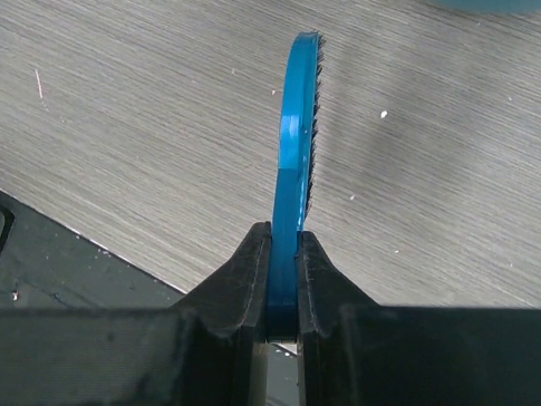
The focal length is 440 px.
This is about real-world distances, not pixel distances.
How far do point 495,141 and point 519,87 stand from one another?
0.122ft

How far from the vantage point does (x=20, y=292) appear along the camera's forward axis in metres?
0.39

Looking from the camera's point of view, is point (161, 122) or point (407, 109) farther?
point (161, 122)

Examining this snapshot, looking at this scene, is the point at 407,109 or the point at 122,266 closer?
the point at 407,109

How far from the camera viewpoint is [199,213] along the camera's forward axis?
34.2 cm

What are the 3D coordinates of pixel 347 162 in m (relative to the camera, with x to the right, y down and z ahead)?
(0.055, -0.029, 0.307)

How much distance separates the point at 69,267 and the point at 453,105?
32.8cm

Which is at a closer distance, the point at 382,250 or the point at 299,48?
the point at 299,48

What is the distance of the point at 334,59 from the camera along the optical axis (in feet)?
0.99

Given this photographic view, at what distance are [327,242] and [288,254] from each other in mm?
200

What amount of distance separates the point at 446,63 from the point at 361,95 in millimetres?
60

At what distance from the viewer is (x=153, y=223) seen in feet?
1.16

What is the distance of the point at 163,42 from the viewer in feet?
1.09

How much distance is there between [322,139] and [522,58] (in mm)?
140

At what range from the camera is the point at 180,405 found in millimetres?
44

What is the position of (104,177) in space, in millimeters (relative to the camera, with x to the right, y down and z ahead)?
(-134, -21, 359)

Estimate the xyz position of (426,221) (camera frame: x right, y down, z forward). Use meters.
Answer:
(0.109, 0.013, 0.299)

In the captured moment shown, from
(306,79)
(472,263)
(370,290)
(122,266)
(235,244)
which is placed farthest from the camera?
(122,266)

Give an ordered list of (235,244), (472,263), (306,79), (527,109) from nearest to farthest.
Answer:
(306,79), (527,109), (472,263), (235,244)

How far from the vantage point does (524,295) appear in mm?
289

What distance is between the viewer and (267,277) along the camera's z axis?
0.11 meters

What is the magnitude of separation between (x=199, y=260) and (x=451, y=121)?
0.21 meters

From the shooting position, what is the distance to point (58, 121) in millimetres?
363
